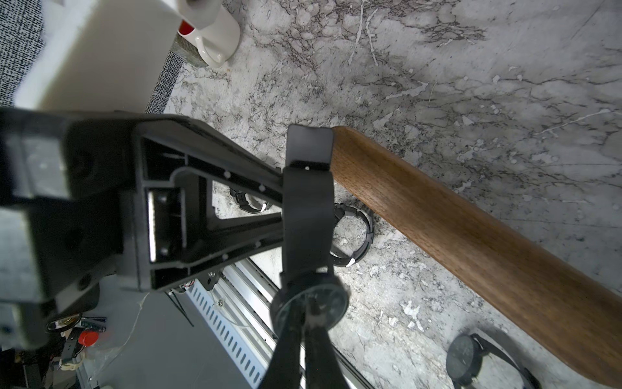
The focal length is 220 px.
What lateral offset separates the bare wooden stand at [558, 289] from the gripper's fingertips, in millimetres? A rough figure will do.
164 to the right

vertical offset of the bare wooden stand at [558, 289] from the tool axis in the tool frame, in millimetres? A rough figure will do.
29 down

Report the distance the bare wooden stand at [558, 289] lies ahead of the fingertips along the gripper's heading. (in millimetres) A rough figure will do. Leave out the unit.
37

